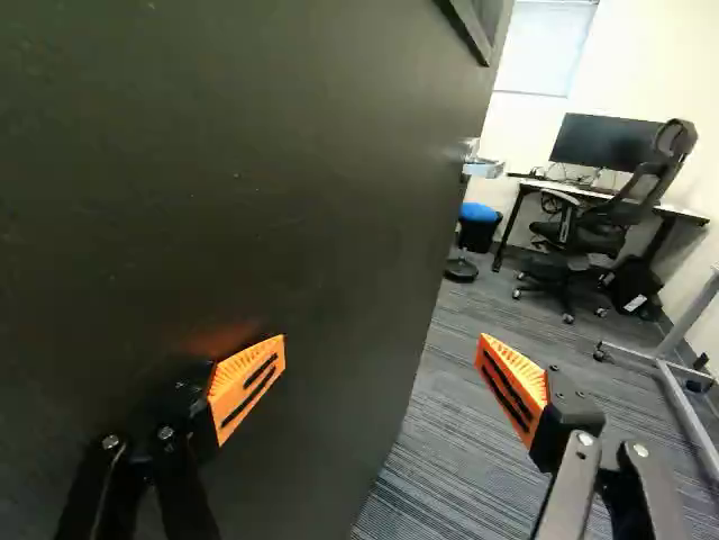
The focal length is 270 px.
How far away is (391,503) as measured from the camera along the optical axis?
85.7cm

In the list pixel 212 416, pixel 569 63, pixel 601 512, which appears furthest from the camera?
pixel 569 63

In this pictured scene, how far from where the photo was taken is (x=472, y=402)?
4.028 feet

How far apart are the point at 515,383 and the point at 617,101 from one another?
3.165 metres

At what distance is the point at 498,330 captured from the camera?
68.02 inches

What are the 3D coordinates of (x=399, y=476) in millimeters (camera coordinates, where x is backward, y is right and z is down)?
(-929, 107, 686)

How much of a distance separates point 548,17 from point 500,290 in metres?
2.233

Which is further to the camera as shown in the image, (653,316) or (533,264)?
(533,264)

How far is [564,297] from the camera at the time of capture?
2021mm

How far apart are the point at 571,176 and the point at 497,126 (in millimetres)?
816

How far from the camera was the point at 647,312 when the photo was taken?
6.554 ft

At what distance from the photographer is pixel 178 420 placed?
0.348 feet

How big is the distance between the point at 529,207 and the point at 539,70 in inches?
45.53

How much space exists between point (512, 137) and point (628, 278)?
1599mm

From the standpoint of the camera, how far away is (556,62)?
2185 mm

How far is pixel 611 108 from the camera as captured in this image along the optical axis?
2.143 meters

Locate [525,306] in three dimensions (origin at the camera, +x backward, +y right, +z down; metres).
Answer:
(-2.004, 1.179, 0.189)

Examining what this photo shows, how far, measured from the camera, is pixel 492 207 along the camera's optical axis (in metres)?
2.839

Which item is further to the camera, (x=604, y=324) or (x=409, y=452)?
(x=604, y=324)

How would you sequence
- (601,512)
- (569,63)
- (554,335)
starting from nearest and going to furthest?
(601,512) < (554,335) < (569,63)

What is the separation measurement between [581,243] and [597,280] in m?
1.129

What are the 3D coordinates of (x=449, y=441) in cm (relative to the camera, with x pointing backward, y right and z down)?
(-105.7, 32.3, 63.9)

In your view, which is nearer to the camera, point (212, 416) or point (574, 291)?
point (212, 416)
